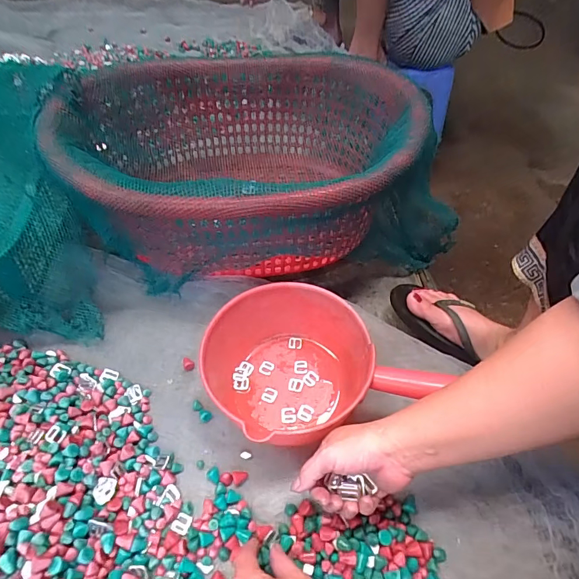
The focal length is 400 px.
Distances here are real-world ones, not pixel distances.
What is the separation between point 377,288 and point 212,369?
288 millimetres

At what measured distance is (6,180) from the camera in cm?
52.8

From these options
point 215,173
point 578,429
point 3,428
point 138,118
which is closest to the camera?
point 578,429

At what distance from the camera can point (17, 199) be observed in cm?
51.0

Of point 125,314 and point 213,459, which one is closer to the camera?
point 213,459

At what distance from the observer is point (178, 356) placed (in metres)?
0.541

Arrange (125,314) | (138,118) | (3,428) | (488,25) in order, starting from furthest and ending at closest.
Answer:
(488,25) > (138,118) > (125,314) > (3,428)

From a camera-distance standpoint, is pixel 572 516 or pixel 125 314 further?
pixel 125 314

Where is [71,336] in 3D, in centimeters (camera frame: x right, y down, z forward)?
(-29.4, 6.3, 54.6)

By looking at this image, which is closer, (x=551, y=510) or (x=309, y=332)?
(x=551, y=510)

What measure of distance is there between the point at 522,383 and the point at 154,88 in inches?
26.91

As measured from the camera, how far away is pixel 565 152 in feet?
3.867

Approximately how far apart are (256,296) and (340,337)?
0.388ft

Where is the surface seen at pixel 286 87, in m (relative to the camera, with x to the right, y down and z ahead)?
(-0.006, -0.361, 0.722)

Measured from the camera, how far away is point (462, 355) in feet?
1.721

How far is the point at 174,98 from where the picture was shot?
0.701 metres

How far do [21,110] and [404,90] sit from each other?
0.546m

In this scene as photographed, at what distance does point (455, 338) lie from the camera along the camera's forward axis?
1.786ft

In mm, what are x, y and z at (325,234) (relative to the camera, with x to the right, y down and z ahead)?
(51, -78, 576)

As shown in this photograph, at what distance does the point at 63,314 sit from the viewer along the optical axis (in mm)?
539

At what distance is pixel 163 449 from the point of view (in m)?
0.470

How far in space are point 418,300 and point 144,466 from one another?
401 mm

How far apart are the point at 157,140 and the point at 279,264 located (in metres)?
0.351
